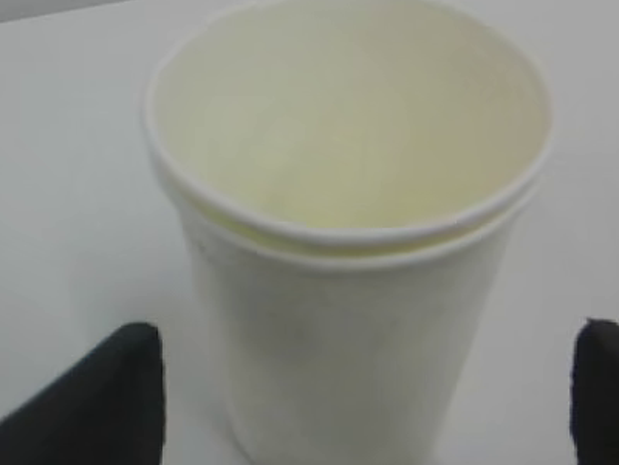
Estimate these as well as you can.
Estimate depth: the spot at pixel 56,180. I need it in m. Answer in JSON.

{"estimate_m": 0.246}

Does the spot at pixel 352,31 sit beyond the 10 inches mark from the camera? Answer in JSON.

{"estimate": false}

